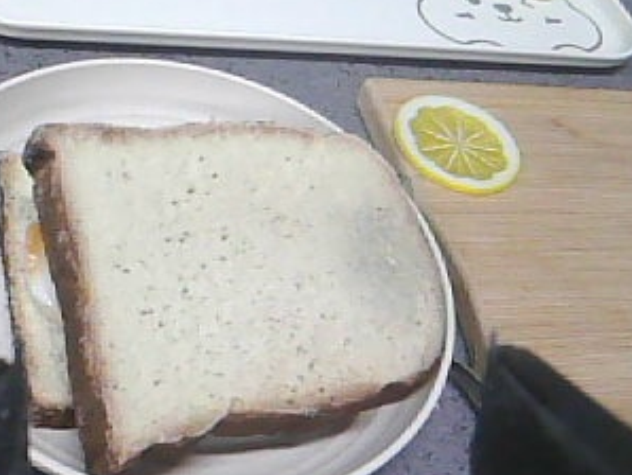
| depth offset the lemon slice seen at 457,143 relative to the sandwich seen at 204,297 | 13.6 centimetres |
| depth offset the point at 264,336 relative to the point at 535,467 | 22.8 centimetres |
| depth offset the point at 630,157 relative to the bread seen at 259,270 | 16.0 centimetres |
| depth offset the point at 404,344 relative to the point at 96,380 | 6.9 centimetres |
| lens-to-point at 113,266 distance | 31.0 centimetres |
